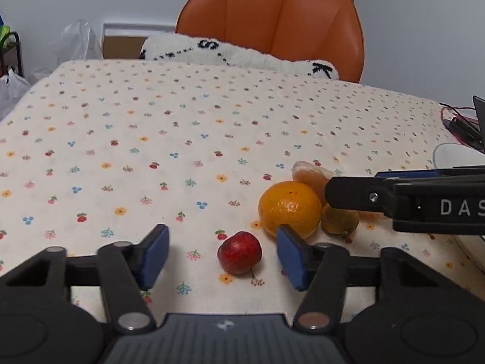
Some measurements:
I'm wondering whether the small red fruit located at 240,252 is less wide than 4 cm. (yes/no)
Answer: Yes.
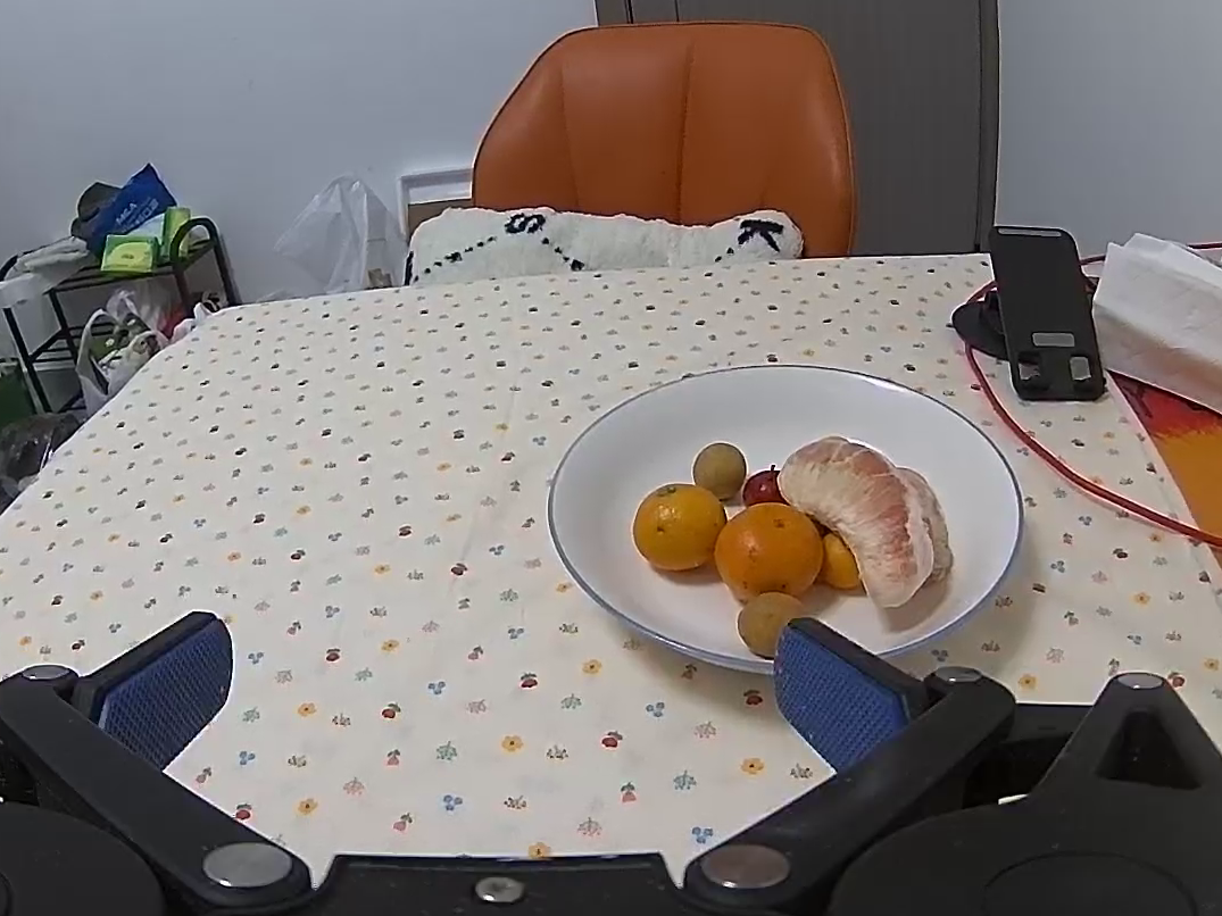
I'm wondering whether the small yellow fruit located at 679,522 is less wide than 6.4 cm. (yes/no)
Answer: Yes.
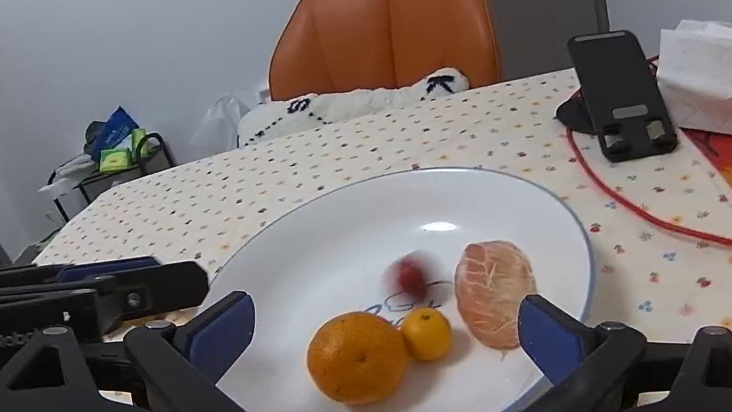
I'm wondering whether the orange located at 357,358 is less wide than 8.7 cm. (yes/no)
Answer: Yes.
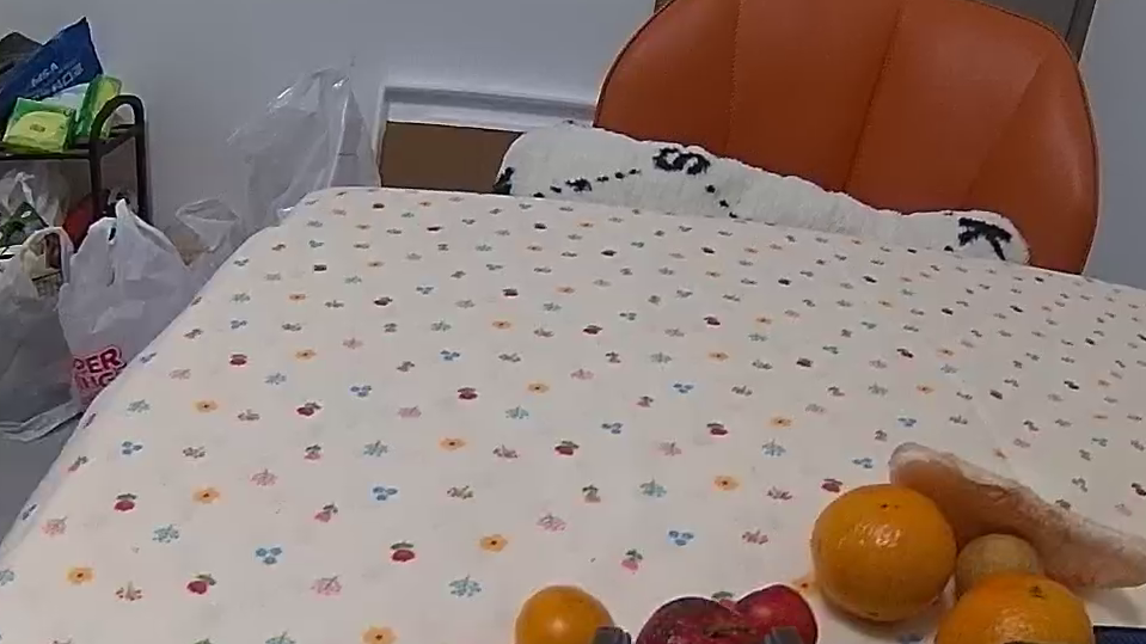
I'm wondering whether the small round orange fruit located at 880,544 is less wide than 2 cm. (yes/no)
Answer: No.
